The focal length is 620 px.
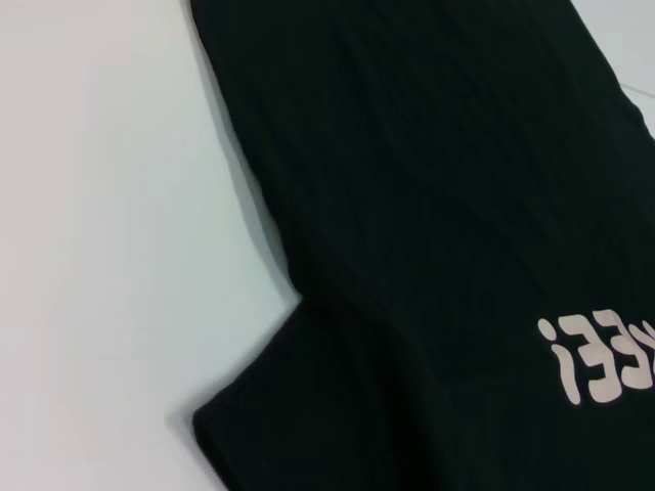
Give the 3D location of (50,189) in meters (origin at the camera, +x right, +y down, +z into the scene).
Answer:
(-0.099, -0.022, 0.231)

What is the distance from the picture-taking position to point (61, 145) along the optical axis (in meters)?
0.24

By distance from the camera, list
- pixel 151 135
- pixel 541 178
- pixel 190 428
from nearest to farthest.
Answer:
pixel 190 428
pixel 151 135
pixel 541 178

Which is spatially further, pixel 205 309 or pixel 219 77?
pixel 219 77

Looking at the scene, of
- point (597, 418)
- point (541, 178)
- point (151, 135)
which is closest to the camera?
point (151, 135)

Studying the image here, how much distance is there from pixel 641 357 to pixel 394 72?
24.7 centimetres

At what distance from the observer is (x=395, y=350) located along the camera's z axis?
28.1 cm

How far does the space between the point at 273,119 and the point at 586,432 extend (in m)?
0.23

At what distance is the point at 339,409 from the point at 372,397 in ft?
0.06

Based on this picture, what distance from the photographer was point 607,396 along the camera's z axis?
36.5cm

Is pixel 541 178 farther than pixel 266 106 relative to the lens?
Yes

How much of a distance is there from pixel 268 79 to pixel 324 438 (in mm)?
192

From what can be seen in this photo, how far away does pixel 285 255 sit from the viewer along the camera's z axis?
11.07 inches

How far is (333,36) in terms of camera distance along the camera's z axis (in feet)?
1.29

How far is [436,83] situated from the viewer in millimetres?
444

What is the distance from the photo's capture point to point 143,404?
0.689ft

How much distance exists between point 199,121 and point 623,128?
48.0 centimetres

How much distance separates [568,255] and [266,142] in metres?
0.23

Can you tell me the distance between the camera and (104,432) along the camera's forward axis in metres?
0.20

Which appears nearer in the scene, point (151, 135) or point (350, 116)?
point (151, 135)

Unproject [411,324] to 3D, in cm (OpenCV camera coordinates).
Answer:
(4.4, 3.6, 29.9)

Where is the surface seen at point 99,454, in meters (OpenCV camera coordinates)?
(-0.068, 0.064, 0.194)

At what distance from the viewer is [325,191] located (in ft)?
1.03
